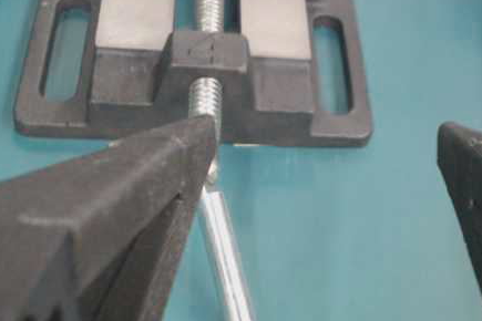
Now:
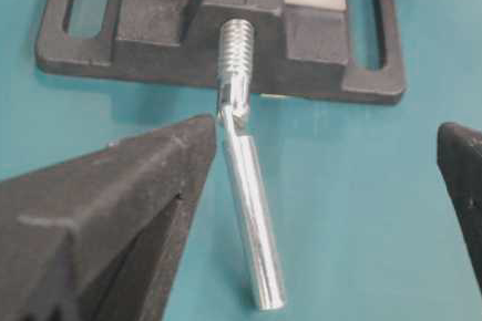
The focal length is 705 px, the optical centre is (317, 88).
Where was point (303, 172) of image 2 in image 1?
[275, 219]
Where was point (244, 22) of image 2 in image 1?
[211, 80]
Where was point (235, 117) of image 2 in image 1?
hidden
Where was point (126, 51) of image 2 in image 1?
[101, 112]
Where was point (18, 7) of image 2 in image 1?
out of view
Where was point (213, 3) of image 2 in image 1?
[180, 65]
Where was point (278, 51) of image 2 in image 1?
[246, 103]
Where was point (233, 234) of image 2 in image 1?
[209, 284]
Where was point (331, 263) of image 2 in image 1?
[305, 308]
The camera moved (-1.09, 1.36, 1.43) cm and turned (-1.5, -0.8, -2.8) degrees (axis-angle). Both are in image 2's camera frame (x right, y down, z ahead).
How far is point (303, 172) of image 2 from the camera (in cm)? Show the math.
Match in image 1: (275, 219)
Lens distortion: small
Without the rotation = (275, 219) rotated by (1.5, 0.8, 2.8) degrees = (279, 198)
Shift in y = 198 − 172 = 26 px
Pixels from centre = 198 − 88 = 110 px
Depth = (focal length × move down − pixels from centre × move ahead) ÷ shift = (705 × 1.36 − 110 × 1.43) ÷ 26 = (958.8 − 157.3) ÷ 26 = 801.5 ÷ 26 = 30.8 cm
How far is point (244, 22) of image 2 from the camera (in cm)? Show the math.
Match in image 1: (211, 80)
Lens distortion: small
Without the rotation = (211, 80) rotated by (1.5, 0.8, 2.8) degrees = (222, 57)
Shift in y = 57 − 22 = 35 px
Pixels from centre = 57 − 88 = -31 px
Depth = (focal length × move down − pixels from centre × move ahead) ÷ shift = (705 × 1.36 − (-31) × 1.43) ÷ 35 = (958.8 − (-44.33)) ÷ 35 = 1003.13 ÷ 35 = 28.7 cm
